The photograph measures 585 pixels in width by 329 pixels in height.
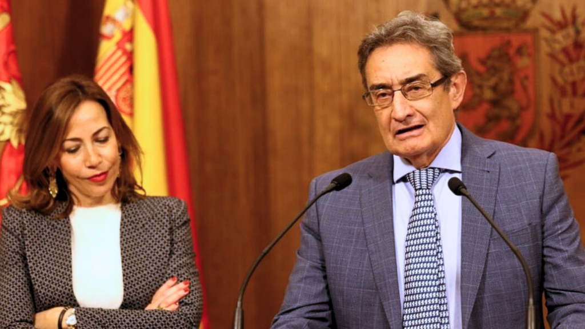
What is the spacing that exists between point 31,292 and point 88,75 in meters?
2.55

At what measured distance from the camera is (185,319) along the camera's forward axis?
548cm

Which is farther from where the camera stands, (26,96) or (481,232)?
(26,96)

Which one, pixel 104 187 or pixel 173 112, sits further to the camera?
pixel 173 112

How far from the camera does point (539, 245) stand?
184 inches

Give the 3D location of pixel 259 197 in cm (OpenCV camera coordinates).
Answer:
(-17, 17, 834)

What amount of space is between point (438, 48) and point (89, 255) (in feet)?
5.00

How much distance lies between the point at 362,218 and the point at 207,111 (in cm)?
332

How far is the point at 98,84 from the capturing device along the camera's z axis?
6.30 m

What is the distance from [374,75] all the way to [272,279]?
11.6 feet

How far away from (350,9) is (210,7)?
0.75 metres

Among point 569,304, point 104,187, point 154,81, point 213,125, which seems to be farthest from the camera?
point 213,125

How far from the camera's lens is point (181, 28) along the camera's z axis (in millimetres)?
8266

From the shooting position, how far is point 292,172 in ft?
27.1

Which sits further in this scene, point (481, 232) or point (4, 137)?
point (4, 137)

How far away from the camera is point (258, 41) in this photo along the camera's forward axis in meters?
8.20

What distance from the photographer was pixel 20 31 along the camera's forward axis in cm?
761

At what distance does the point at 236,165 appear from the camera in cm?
834

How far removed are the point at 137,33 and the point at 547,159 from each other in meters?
2.62

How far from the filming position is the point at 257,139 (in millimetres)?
8297

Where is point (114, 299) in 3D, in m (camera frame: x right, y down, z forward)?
(-0.61, 0.46, 5.59)

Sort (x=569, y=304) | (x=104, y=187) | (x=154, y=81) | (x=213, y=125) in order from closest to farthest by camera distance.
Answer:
(x=569, y=304), (x=104, y=187), (x=154, y=81), (x=213, y=125)

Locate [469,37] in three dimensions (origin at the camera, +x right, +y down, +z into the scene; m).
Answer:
(0.84, -0.60, 7.74)
